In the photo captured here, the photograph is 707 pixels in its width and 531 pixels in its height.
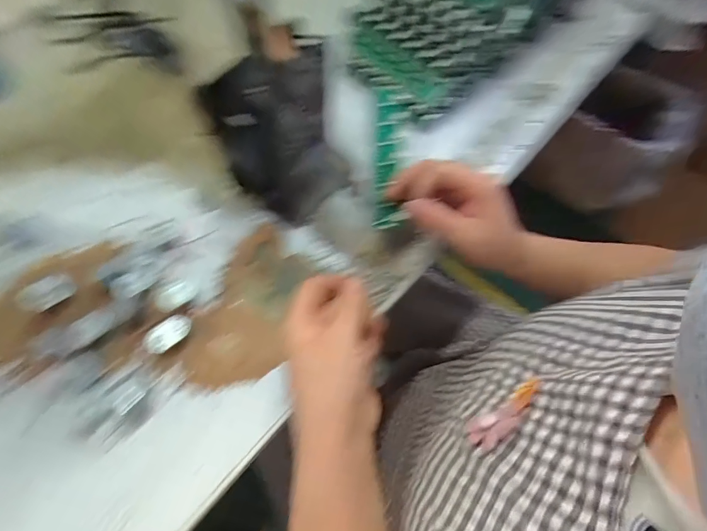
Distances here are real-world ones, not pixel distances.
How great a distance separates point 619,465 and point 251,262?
0.974ft

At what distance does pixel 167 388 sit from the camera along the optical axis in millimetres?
304

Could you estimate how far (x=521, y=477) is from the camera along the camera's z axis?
0.206 metres

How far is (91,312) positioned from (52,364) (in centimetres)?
4.7

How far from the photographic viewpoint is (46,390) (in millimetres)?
292

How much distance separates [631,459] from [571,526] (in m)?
0.041

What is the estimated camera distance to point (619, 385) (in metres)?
0.197

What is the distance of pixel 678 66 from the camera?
36.58 inches

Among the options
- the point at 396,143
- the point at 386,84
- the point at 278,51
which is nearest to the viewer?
the point at 278,51

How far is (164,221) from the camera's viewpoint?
358 mm

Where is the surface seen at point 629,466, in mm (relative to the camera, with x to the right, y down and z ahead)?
(121, 88, 167)

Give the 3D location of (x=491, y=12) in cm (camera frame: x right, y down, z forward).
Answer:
(14.2, -26.1, 39.2)

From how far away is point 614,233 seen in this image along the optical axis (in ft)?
3.435

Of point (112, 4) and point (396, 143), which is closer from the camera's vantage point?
point (396, 143)

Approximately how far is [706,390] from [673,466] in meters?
0.118

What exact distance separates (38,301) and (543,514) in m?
0.389

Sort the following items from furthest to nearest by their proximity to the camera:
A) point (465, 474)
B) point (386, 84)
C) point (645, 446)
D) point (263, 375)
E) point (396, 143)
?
point (386, 84)
point (396, 143)
point (263, 375)
point (465, 474)
point (645, 446)

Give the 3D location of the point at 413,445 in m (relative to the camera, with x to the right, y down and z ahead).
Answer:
(0.064, 0.193, 0.407)

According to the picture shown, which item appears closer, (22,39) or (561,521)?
(561,521)

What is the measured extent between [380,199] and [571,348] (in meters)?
0.185

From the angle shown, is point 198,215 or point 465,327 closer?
point 198,215

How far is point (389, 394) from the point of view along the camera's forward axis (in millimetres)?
475

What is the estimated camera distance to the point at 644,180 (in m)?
0.885
